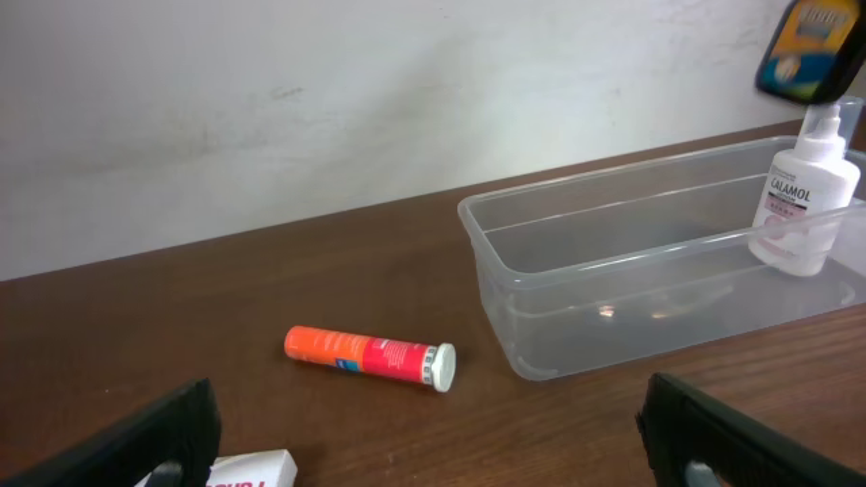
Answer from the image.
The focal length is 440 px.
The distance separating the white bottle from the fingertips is 14.7 inches.
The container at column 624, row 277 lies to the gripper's right.
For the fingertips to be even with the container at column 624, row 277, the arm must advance 6.3 inches.
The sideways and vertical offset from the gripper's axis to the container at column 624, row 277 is 4.6 inches right and 2.5 inches down.
